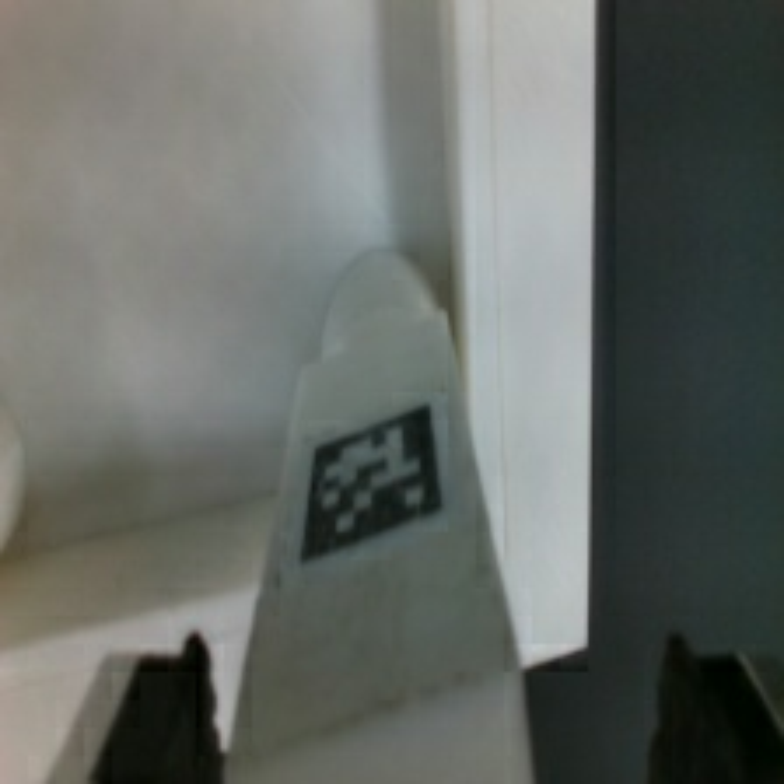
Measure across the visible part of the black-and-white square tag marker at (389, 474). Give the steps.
Real size ≈ 2.1 cm
Edges: (308, 504), (436, 457)
Size in the image = √((436 − 308)² + (504 − 457)²) = 136 px
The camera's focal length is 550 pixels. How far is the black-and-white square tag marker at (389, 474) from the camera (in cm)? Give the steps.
Distance = focal length × real size ÷ size in the image = 550 × 2.1 ÷ 136 = 8.5 cm
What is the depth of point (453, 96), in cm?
11.5
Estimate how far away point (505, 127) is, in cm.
11.3
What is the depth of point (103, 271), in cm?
14.1
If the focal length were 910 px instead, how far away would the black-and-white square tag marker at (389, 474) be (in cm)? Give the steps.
Distance = focal length × real size ÷ size in the image = 910 × 2.1 ÷ 136 = 14.1 cm
